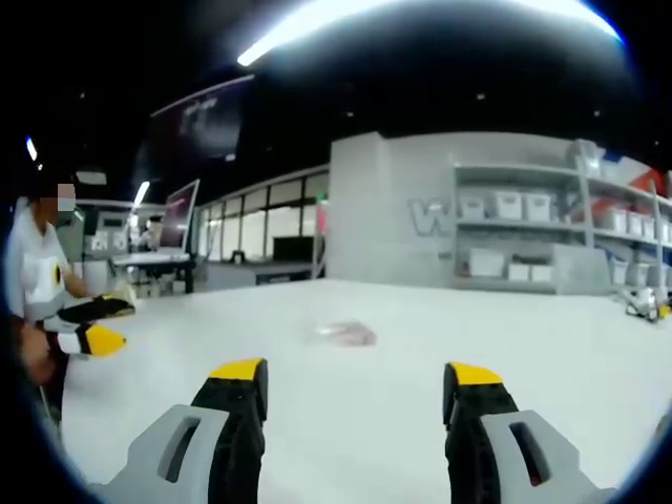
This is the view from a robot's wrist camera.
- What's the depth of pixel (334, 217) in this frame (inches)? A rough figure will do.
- 118 in
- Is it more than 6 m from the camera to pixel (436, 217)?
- nope
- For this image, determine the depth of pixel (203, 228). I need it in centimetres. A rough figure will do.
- 462 cm
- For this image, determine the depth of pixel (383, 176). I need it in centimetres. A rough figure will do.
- 274 cm
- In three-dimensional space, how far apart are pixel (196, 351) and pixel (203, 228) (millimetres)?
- 5621 mm
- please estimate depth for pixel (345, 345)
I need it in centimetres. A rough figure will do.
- 36 cm
